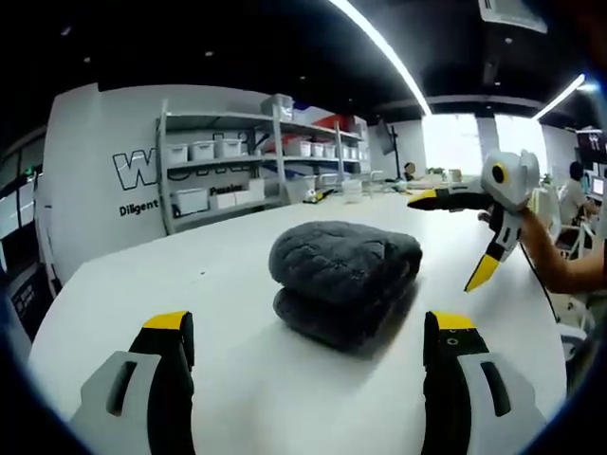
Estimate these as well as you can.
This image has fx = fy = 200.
3D dist the spot at (249, 383) to the spot at (289, 128): 3.38 m
real distance the spot at (453, 173) to the spot at (303, 186): 2.78 m
depth at the spot at (139, 193): 1.75 m
point-to-point distance the spot at (214, 318)–the spot at (320, 204): 1.05 m
range to the spot at (303, 186): 2.71 m
the spot at (453, 173) camera depth: 2.89 m
